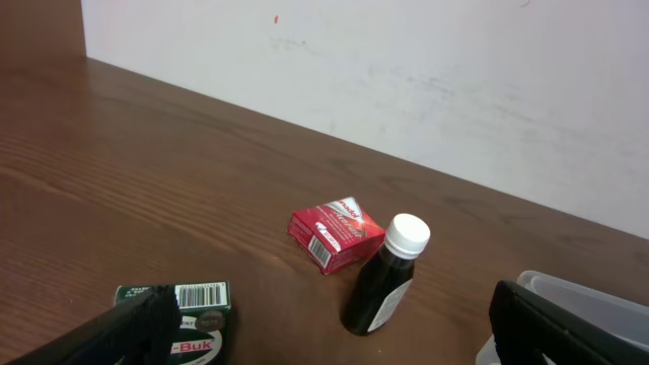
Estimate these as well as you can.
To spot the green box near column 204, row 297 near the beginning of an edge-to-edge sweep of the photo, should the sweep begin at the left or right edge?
left
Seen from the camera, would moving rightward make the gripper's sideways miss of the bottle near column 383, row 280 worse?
no
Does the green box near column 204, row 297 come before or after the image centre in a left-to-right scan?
before
